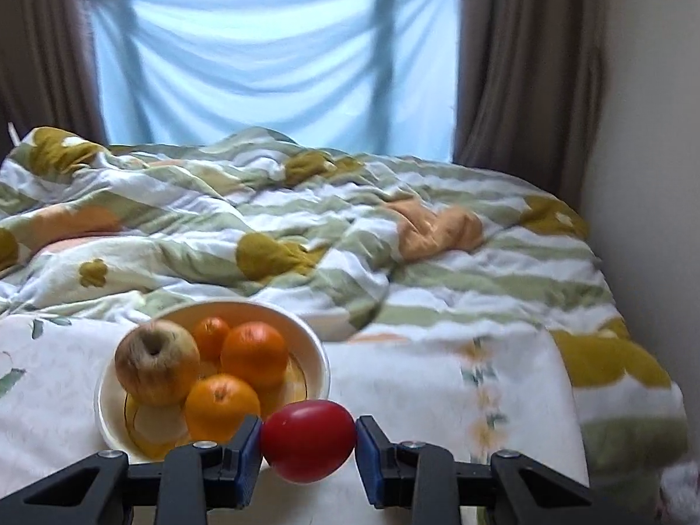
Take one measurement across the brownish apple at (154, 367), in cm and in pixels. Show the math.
Real span ≈ 7.2 cm
Edge pixels: (133, 401), (181, 325)
Span in pixels = √((181 - 133)² + (401 - 325)²) = 90 px
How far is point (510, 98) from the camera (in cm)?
106.4
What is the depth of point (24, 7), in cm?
94.5
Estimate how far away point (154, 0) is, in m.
1.14
